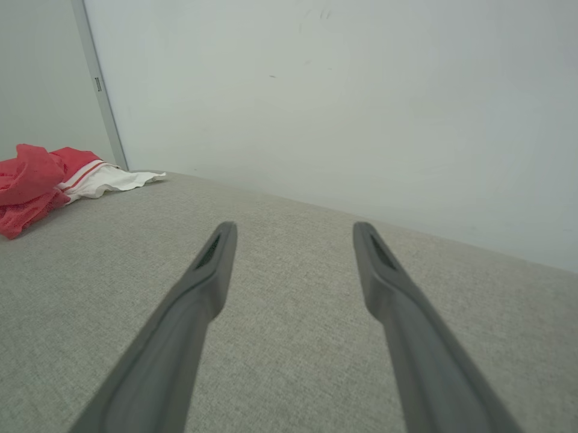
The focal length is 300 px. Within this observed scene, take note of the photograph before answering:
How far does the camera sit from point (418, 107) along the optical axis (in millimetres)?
433

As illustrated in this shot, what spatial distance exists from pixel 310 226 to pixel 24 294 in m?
0.282

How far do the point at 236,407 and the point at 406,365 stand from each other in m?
0.136

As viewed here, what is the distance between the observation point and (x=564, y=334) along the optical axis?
199 millimetres

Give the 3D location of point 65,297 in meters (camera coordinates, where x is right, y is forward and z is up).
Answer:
(-0.187, 0.243, -0.068)

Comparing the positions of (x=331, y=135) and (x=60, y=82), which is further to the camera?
(x=60, y=82)

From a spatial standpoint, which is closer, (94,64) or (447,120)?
(447,120)

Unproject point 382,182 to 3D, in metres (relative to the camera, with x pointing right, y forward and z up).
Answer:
(0.162, 0.510, 0.060)

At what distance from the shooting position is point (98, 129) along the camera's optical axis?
2.867ft

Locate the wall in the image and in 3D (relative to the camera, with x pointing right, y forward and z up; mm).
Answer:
[389, 90], at (155, 446, 195)

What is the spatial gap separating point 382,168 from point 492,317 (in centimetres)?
32.7

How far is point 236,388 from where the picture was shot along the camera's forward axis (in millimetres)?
172

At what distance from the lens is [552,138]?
36.1 centimetres

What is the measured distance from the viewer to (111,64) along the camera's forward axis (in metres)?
0.802

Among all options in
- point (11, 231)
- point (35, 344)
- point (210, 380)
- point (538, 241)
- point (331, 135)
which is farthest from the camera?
point (331, 135)

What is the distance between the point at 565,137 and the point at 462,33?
0.614ft

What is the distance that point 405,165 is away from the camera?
1.565 ft

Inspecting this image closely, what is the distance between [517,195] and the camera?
1.337ft
